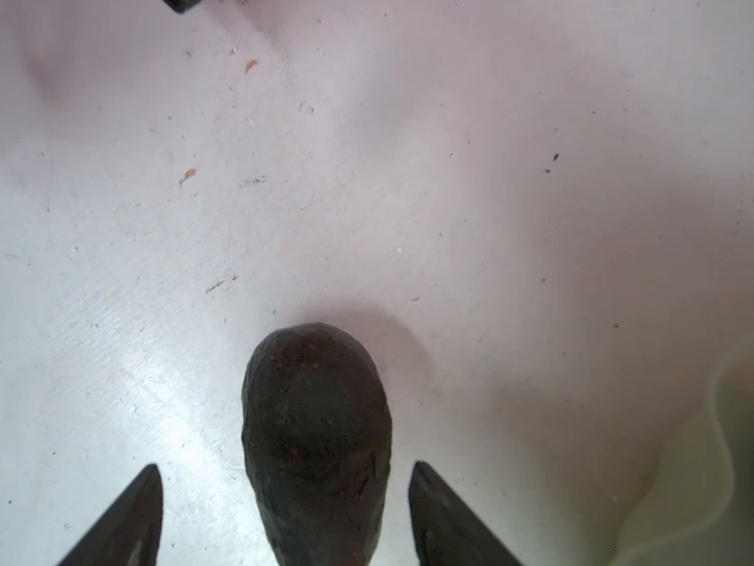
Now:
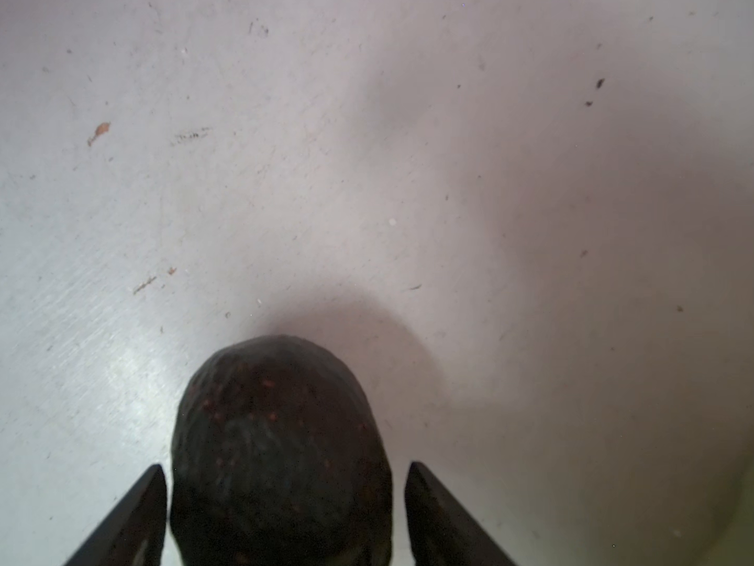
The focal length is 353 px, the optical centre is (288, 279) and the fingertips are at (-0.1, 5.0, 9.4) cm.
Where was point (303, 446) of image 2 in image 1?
[334, 384]
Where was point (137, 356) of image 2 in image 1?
[206, 339]
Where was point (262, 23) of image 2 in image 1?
[309, 104]
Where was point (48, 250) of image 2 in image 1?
[145, 258]
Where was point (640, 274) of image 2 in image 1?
[586, 298]
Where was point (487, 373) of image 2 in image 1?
[468, 366]
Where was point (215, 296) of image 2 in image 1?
[266, 297]
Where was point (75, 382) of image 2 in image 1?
[159, 355]
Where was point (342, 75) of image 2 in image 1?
[365, 143]
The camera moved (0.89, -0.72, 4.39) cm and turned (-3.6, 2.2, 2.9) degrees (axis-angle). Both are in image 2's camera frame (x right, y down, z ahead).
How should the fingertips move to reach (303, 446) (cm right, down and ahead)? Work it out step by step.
Same point in image 1: (334, 384)
Lens distortion: small
Without the rotation = (334, 384) rotated by (3.6, -2.2, -2.9) degrees = (324, 358)
Shift in y = 358 − 446 = -88 px
Pixels from centre = 358 − 279 = 79 px
Depth = (focal length × move down − pixels from centre × move ahead) ÷ shift = (353 × (-0.72) − 79 × 4.39) ÷ (-88) = (-254.16 − 346.81) ÷ (-88) = -600.97 ÷ (-88) = 6.8 cm
Right of the camera ≈ 0.3 cm
Down from the camera ≈ 3.0 cm
From the fingertips = (right, down, depth) − fingertips = (0.3, 3.0, 6.8) − (-0.1, 5.0, 9.4) = (0.4, -2.0, -2.6) cm
Between the fingers? no
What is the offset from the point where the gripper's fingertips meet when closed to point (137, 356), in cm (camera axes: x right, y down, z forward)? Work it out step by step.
Same point in image 1: (206, 339)
Lens distortion: small
Without the rotation = (206, 339) rotated by (3.6, -2.2, -2.9) degrees = (195, 321)
Shift in x = 195 − 137 = 58 px
Pixels from centre = 195 − 288 = -93 px
Depth = (focal length × move right − pixels from centre × move ahead) ÷ shift = (353 × 0.89 − (-93) × 4.39) ÷ 58 = (314.17 − (-408.27)) ÷ 58 = 722.44 ÷ 58 = 12.5 cm
Right of the camera ≈ -5.3 cm
Down from the camera ≈ 2.5 cm
From the fingertips = (right, down, depth) − fingertips = (-5.3, 2.5, 12.5) − (-0.1, 5.0, 9.4) = (-5.2, -2.5, 3.1) cm
Between the fingers? no
